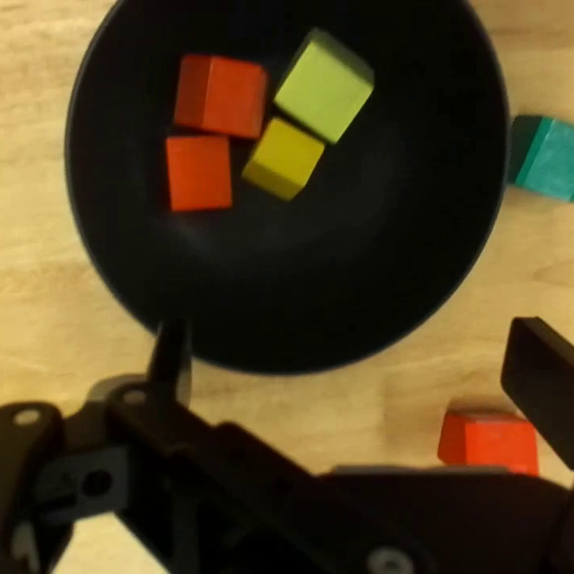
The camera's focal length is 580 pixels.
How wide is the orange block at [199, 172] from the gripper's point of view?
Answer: 28 millimeters
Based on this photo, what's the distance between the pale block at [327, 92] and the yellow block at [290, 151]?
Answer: 30 millimeters
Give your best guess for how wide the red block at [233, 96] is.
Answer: 39 millimeters
